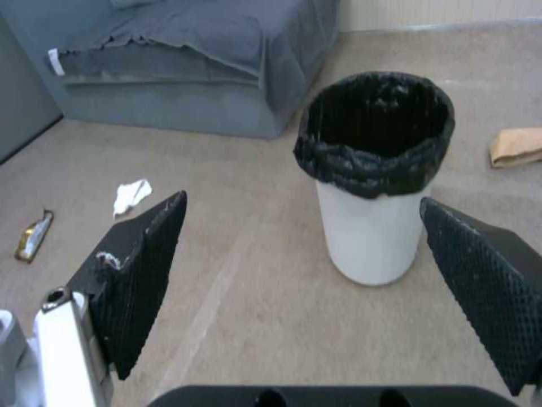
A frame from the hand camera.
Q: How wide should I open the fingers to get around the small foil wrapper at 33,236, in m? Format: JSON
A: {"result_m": 0.066}
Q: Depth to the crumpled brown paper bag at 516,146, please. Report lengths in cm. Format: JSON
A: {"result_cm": 67.7}
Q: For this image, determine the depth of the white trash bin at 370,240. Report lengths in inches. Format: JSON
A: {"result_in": 20.0}
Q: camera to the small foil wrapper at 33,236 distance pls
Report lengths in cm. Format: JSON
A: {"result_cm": 94.4}
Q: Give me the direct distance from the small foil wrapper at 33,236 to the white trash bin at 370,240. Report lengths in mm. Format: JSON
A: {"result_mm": 1087}
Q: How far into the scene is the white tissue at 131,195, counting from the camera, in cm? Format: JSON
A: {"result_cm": 97.5}
